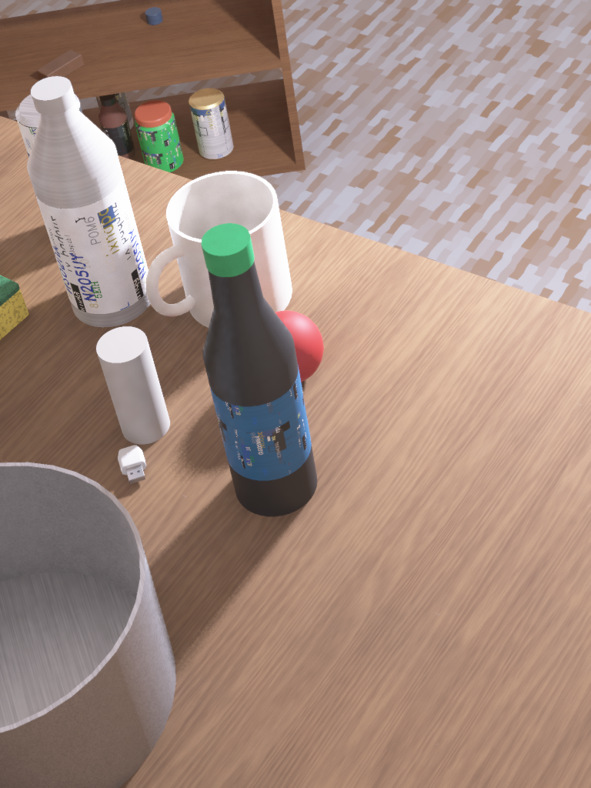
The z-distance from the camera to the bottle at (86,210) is 41.4 inches.
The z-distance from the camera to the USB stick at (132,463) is 40.1 inches.
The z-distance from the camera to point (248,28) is 99.2 inches.
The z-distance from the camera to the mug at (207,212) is 44.4 inches.
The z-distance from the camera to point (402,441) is 40.0 inches.
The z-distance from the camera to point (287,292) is 44.3 inches.
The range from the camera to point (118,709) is 31.8 inches.
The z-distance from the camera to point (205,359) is 35.3 inches.
